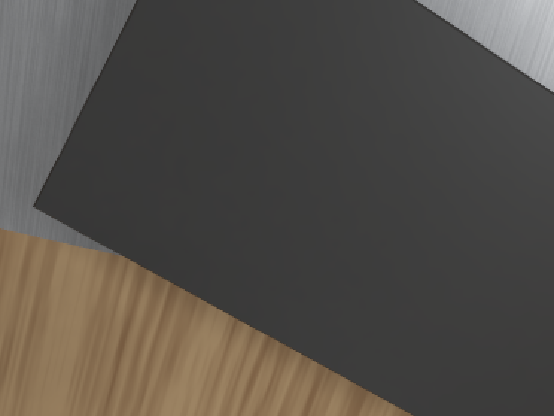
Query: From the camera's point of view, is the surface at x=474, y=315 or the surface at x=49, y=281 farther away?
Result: The surface at x=49, y=281.
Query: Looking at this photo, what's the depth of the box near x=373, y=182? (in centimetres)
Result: Approximately 24.8 cm.
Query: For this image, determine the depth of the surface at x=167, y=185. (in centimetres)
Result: Approximately 25.2 cm.
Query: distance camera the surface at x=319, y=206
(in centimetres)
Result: Approximately 25.2 cm.
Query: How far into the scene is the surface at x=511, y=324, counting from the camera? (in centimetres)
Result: Approximately 26.1 cm.
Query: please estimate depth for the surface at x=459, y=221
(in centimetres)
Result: Approximately 25.1 cm.
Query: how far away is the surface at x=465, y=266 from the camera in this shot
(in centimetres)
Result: Approximately 25.5 cm.
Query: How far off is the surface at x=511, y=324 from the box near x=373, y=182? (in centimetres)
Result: Approximately 7.5 cm.
